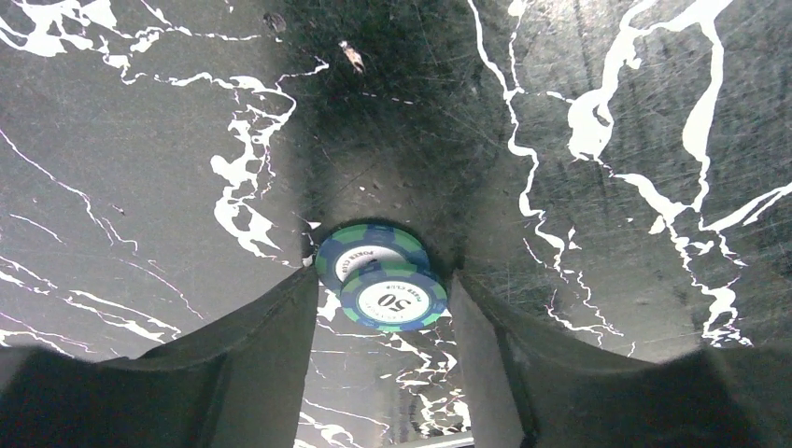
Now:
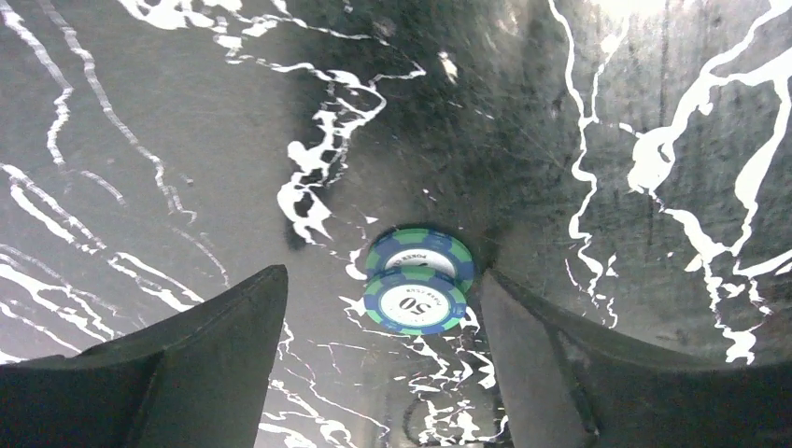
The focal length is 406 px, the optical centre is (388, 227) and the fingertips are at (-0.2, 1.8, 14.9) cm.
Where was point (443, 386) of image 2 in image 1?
[431, 379]
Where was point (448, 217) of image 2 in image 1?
[392, 211]
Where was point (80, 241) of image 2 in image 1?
[30, 284]
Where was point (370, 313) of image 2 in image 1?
[348, 312]
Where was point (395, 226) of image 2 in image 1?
[338, 227]
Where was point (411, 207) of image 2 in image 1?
[351, 207]
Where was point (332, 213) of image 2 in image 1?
[274, 223]
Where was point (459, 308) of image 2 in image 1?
[440, 304]
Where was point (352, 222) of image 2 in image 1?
[296, 230]
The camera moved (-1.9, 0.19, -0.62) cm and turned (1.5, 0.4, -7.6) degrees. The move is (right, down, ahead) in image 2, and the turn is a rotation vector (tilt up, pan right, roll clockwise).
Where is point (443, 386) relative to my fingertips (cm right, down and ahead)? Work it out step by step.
In image 1: (431, 379)
Lens distortion: small
With the camera's turn undone = (431, 379) rotated by (-1.5, -0.4, 7.6) degrees = (407, 395)
Shift in x = 407 - 443 = -36 px
Pixels from centre = 407 - 388 = 19 px
Depth = (focal length · move right - pixels from centre · move ahead) / shift = (406 · (-1.9) - 19 · (-0.62)) / (-36) = (-771.4 - (-11.78)) / (-36) = -759.62 / (-36) = 21.1 cm
Right of the camera = (x - centre x) · depth / focal length = (443 - 388) · 21.1 / 406 = 2.9 cm
Down from the camera = (y - centre y) · depth / focal length = (386 - 227) · 21.1 / 406 = 8.3 cm
From the fingertips = (right, down, depth) - fingertips = (2.9, 8.3, 21.1) - (-0.2, 1.8, 14.9) = (3.1, 6.5, 6.2) cm
If I closed now, would that point be between the fingertips? no
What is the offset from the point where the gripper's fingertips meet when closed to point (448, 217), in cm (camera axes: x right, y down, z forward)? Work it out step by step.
In image 1: (392, 211)
Lens distortion: small
With the camera's turn undone = (392, 211) rotated by (-1.5, -0.4, 7.6) degrees = (391, 222)
Shift in x = 391 - 448 = -57 px
Pixels from centre = 391 - 388 = 3 px
Depth = (focal length · move right - pixels from centre · move ahead) / shift = (406 · (-1.9) - 3 · (-0.62)) / (-57) = (-771.4 - (-1.86)) / (-57) = -769.54 / (-57) = 13.5 cm
Right of the camera = (x - centre x) · depth / focal length = (448 - 388) · 13.5 / 406 = 2.0 cm
Down from the camera = (y - centre y) · depth / focal length = (217 - 227) · 13.5 / 406 = -0.3 cm
From the fingertips = (right, down, depth) - fingertips = (2.0, -0.3, 13.5) - (-0.2, 1.8, 14.9) = (2.2, -2.1, -1.4) cm
If I closed now, would that point be between the fingertips? no
